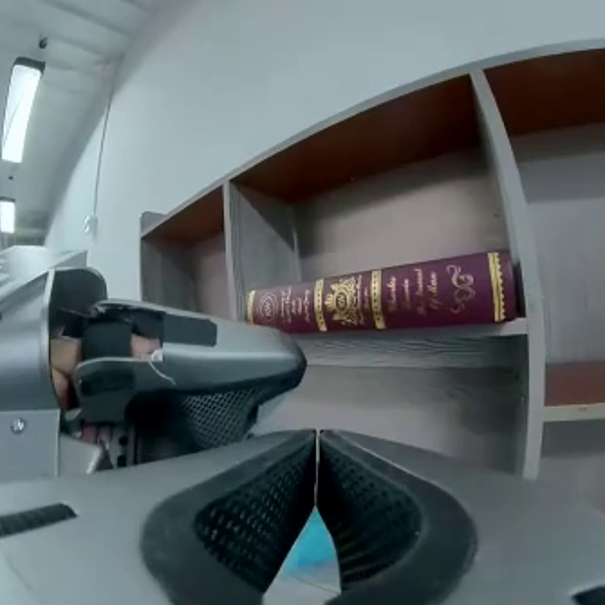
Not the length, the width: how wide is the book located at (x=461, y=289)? roughly 4.0 cm
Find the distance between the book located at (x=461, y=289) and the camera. Looks like 15.5 cm.
